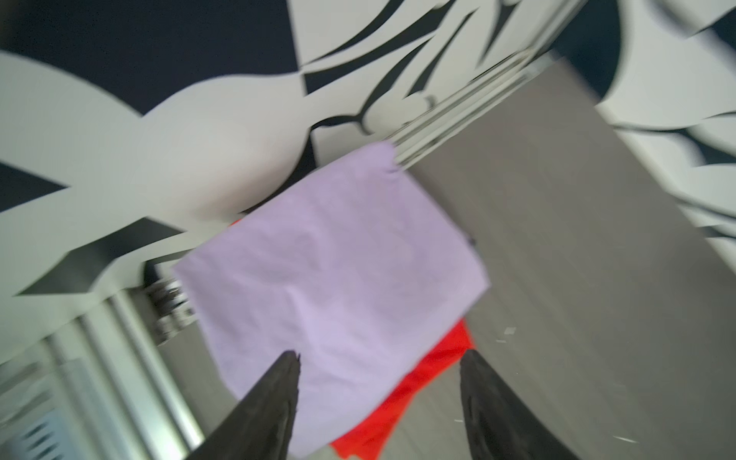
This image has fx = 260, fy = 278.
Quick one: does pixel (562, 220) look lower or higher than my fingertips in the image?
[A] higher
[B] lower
A
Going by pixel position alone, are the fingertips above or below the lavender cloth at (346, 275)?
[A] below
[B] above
A
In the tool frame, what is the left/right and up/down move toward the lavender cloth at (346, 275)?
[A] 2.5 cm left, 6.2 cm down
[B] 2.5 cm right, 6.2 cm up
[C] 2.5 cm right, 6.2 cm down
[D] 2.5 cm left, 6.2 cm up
A
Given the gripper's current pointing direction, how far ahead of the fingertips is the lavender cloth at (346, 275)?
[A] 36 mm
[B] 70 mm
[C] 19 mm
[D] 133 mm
D
